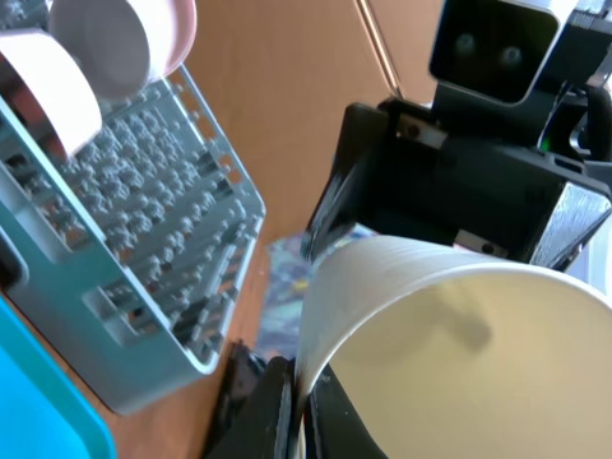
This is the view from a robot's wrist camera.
The cup wall at (490, 344) and the point at (75, 128): which is further from the camera? Tell me briefly.

The point at (75, 128) is further.

Compare the point at (556, 413) with the point at (268, 406): which one is closer to the camera? Tell me briefly.

The point at (268, 406).

Given 60 centimetres, is the point at (14, 310) nearer the camera than that?

yes

Not the pixel distance, the real one: how far is the cup wall at (490, 344) from the point at (607, 35)? Answer in cm. Tell me briefly.

Straight line: 11.7 centimetres.

What distance is the point at (278, 265) from the camera at? Answer in cm. Tell me briefly.

The depth is 106.6 centimetres.

What distance separates the point at (471, 244) from the camera? Answer in cm. Tell me briefly.

About 20.8 centimetres.

Range to the point at (607, 35)? Answer in cm. Tell me briefly.

Approximately 14.5 centimetres.

